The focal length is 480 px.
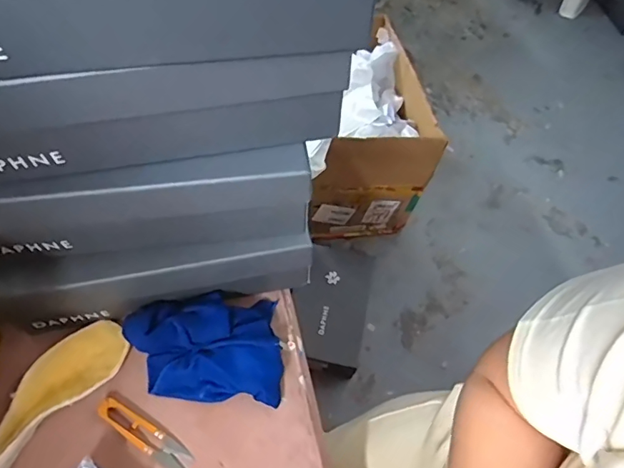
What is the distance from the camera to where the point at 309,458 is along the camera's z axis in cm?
44.2

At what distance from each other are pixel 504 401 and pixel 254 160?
0.263 m

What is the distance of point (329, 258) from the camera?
3.904 feet

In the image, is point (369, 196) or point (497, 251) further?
point (497, 251)

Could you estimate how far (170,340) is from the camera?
45.5cm

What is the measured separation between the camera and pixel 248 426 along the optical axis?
453 mm

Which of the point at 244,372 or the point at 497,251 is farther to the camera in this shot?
the point at 497,251

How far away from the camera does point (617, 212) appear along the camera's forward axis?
1.417 m

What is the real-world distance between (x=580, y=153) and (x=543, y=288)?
0.535m

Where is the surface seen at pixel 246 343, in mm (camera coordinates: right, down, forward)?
(-63, 105, 461)

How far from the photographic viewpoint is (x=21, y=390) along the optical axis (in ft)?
1.458

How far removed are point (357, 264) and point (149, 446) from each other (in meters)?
0.834

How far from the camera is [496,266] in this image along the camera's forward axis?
51.99 inches

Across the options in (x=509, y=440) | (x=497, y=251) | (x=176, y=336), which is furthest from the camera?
(x=497, y=251)

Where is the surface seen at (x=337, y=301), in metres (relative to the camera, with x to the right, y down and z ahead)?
(0.060, 0.164, 1.162)

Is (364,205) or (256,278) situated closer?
(256,278)

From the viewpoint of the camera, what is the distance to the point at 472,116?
159.1 cm

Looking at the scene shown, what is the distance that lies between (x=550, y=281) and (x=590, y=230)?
0.222m

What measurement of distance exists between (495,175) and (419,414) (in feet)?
3.576

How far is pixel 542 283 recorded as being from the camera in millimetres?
1288

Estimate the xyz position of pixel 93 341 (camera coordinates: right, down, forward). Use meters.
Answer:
(-0.219, 0.108, 0.478)

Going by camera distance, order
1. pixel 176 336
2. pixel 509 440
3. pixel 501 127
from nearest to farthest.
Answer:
pixel 509 440
pixel 176 336
pixel 501 127

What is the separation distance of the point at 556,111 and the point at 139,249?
162.7 cm
